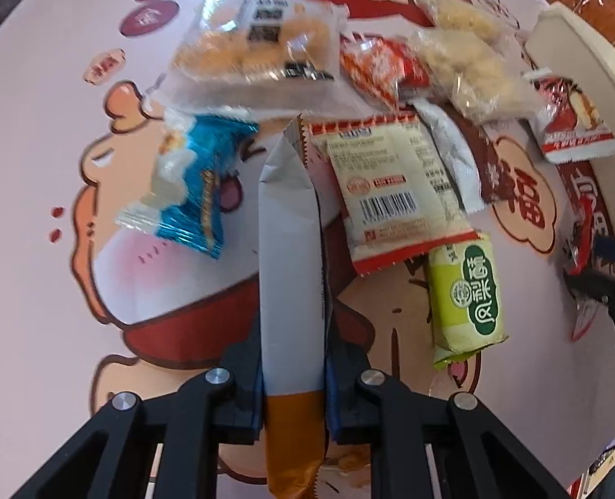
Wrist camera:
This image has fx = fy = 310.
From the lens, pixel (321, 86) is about 12.7 cm away.
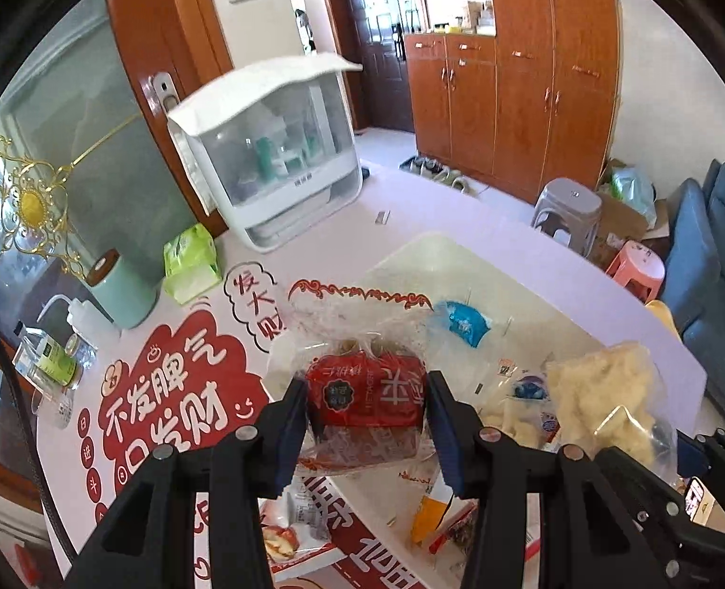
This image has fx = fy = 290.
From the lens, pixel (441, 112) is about 165.6 cm away.
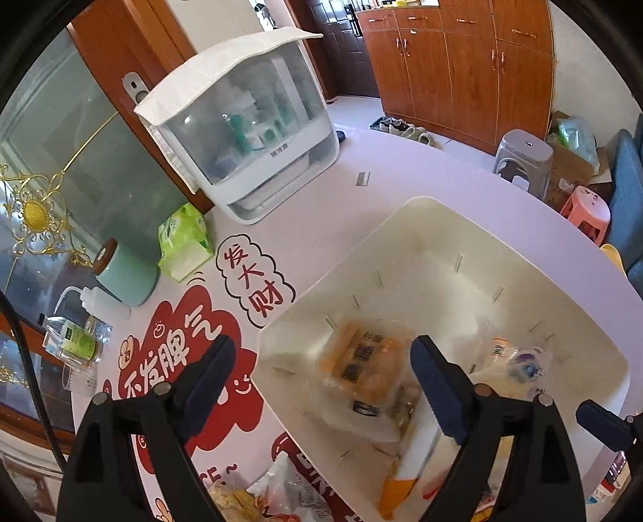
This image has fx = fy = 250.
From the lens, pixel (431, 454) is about 14.4 cm away.
